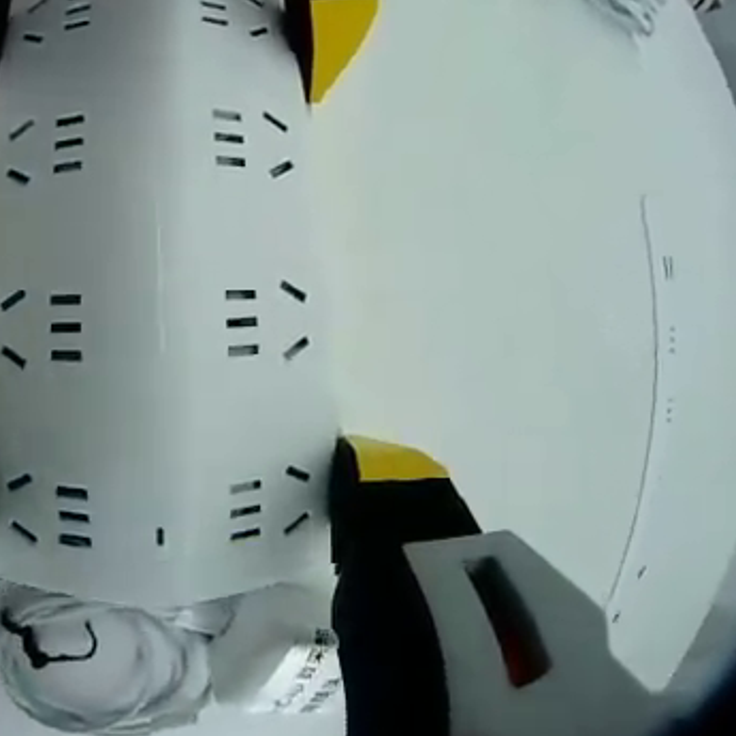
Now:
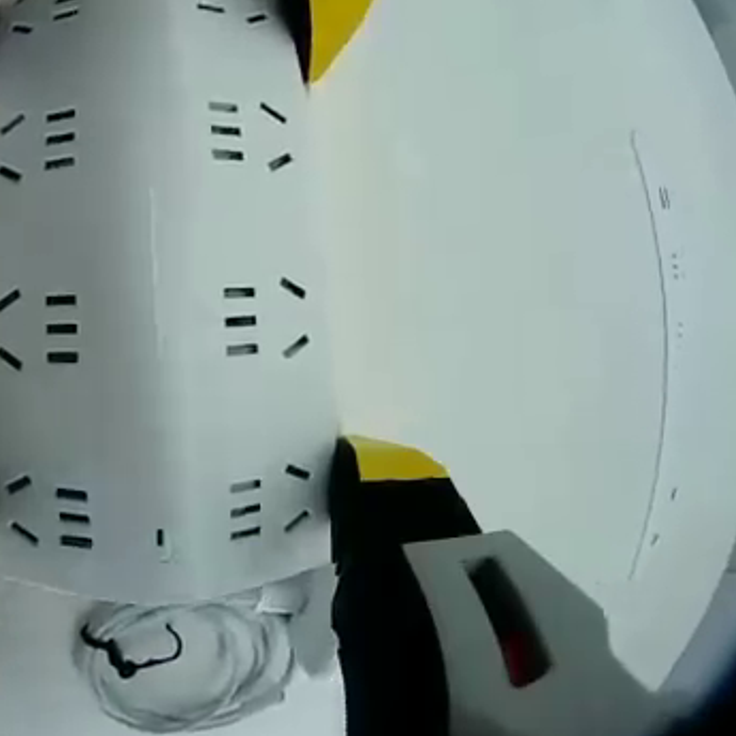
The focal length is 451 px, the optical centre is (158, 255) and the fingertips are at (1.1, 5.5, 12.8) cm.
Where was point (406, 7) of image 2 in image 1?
[421, 41]
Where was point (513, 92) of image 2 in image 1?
[524, 139]
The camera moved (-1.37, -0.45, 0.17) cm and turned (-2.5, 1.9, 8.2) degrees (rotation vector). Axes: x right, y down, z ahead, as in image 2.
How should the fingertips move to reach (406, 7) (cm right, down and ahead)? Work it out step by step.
Match in image 1: (421, 41)
Lens distortion: too large to triangulate
Estimated depth ~ 14.7 cm
Right of the camera ~ 10.4 cm
Down from the camera ~ -10.4 cm
Offset = (right, down, depth) - fingertips = (10.4, -10.4, 14.7) - (1.1, 5.5, 12.8) = (9.3, -15.9, 1.9) cm
Between the fingers? no
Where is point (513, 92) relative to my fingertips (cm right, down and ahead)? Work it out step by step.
Match in image 1: (524, 139)
Lens distortion: too large to triangulate
Estimated depth ~ 14.2 cm
Right of the camera ~ 15.5 cm
Down from the camera ~ -7.1 cm
Offset = (right, down, depth) - fingertips = (15.5, -7.1, 14.2) - (1.1, 5.5, 12.8) = (14.4, -12.6, 1.4) cm
Between the fingers? no
